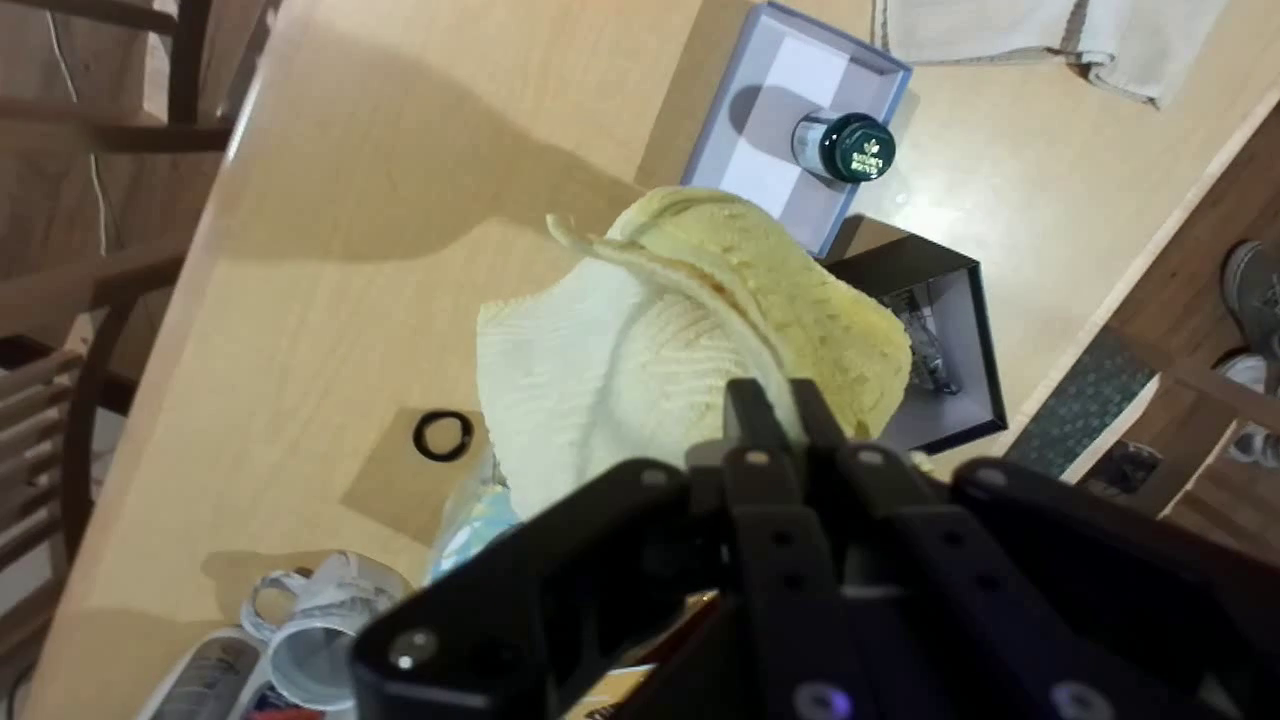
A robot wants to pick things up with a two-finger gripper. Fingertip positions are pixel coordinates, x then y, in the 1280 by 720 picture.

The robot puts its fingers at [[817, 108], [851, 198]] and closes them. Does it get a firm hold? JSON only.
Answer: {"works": true}

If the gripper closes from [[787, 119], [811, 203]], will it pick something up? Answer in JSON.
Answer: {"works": false, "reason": "misses"}

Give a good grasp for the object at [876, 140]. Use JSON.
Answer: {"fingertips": [[833, 193], [863, 97]]}

